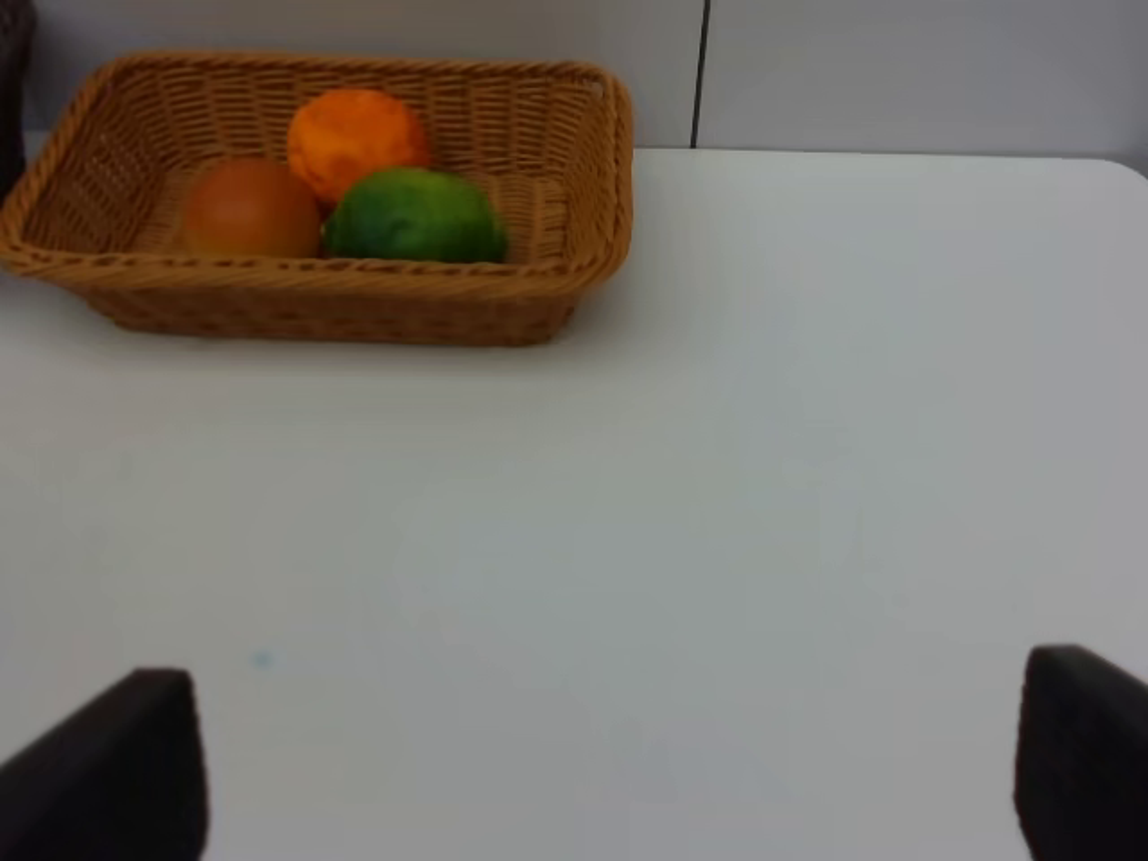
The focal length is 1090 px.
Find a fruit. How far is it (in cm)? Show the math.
Location: (408, 214)
Edges: (335, 210), (500, 219)
Size in pixels = √((500 - 335)² + (219 - 210)²) = 165 px
True size ≈ 8.0 cm
Depth = focal length × true size / size in pixels = 1090 × 8.0 / 165 = 52.8 cm
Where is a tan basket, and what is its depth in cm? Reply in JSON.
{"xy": [540, 133], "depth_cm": 63.5}
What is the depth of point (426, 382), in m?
0.539
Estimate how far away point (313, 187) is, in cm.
57.4
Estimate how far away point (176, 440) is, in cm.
51.2
